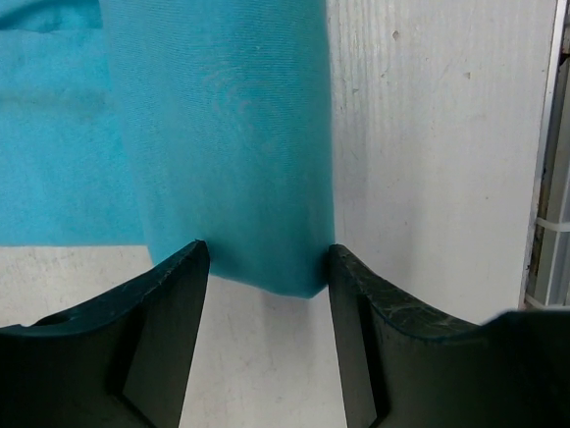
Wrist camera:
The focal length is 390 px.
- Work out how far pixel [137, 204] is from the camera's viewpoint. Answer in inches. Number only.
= 7
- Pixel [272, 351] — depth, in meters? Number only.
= 0.21
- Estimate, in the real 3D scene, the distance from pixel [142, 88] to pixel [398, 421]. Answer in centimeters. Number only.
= 13
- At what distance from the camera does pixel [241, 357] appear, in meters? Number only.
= 0.21
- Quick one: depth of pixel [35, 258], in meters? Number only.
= 0.19
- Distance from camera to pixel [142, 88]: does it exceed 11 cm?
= Yes.
